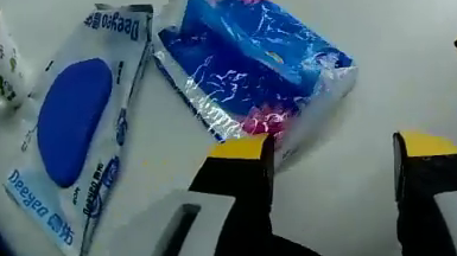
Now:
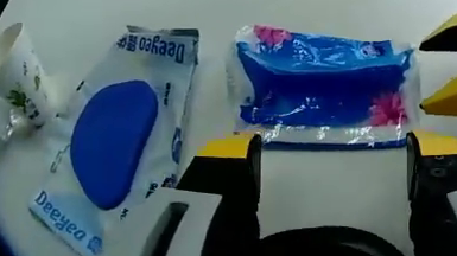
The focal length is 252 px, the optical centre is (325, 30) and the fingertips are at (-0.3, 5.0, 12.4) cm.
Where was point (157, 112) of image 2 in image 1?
[110, 90]
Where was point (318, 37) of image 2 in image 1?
[282, 11]
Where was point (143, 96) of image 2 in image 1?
[99, 74]
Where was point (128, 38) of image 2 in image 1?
[94, 16]
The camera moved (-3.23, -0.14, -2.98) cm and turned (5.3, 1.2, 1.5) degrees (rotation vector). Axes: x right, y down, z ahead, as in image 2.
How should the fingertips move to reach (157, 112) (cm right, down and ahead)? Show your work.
Match in image 1: (110, 90)
Lens distortion: too large to triangulate
Depth ≈ 15.4 cm
Right of the camera ≈ -12.9 cm
Down from the camera ≈ 6.3 cm
From the fingertips = (right, down, depth) - fingertips = (-12.9, 6.3, 15.4) - (-0.3, 5.0, 12.4) = (-12.6, 1.3, 3.0) cm
Between the fingers? no
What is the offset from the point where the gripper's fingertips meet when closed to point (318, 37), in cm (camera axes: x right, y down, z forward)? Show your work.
Match in image 1: (282, 11)
Lens distortion: small
Without the rotation = (282, 11) rotated by (-5.3, -1.2, -1.5) degrees = (276, 36)
Parallax in x = 276 - 318 = -42 px
Pixels from centre = 276 - 325 = -49 px
Depth = (focal length · move right - pixels from centre · move ahead) / parallax = (252 · (-3.23) - (-49) · (-2.98)) / (-42) = (-813.96 - 146.02) / (-42) = -959.98 / (-42) = 22.9 cm
Right of the camera = (x - centre x) · depth / focal length = (318 - 325) · 22.9 / 252 = -0.6 cm
Down from the camera = (y - centre y) · depth / focal length = (37 - 30) · 22.9 / 252 = 0.6 cm
From the fingertips = (right, down, depth) - fingertips = (-0.6, 0.6, 22.9) - (-0.3, 5.0, 12.4) = (-0.3, -4.4, 10.5) cm
Between the fingers? no
